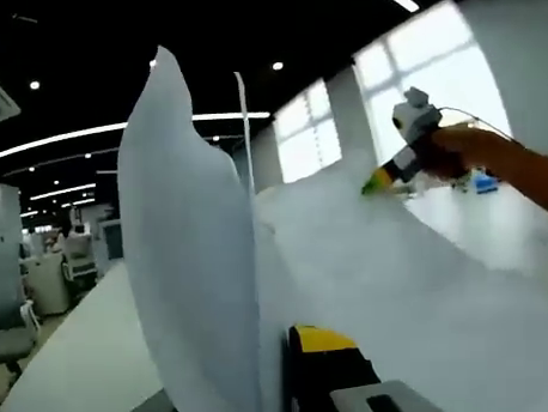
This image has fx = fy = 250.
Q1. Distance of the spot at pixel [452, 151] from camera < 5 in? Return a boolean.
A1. False

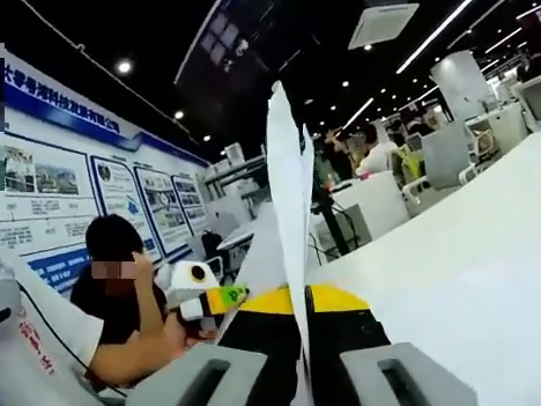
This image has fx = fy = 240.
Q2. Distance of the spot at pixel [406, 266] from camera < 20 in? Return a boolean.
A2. True

